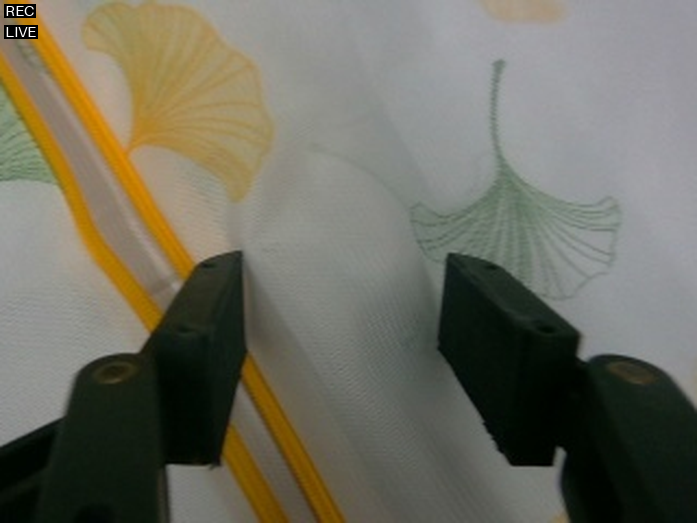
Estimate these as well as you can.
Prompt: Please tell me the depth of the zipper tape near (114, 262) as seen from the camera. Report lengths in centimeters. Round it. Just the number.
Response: 12

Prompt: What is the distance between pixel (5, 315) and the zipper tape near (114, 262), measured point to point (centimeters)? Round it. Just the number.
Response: 3

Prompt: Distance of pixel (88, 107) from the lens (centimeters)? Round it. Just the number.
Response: 12

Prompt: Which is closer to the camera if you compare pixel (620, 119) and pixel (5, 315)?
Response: pixel (5, 315)

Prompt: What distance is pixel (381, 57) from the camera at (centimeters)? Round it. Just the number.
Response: 14

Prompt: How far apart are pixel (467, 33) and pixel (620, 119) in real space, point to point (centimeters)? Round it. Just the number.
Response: 5

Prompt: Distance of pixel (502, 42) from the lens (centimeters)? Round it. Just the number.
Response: 15

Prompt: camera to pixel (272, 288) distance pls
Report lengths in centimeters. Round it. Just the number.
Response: 13

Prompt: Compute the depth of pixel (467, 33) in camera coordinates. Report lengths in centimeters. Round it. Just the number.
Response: 14

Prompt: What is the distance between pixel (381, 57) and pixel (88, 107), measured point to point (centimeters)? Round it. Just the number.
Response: 8

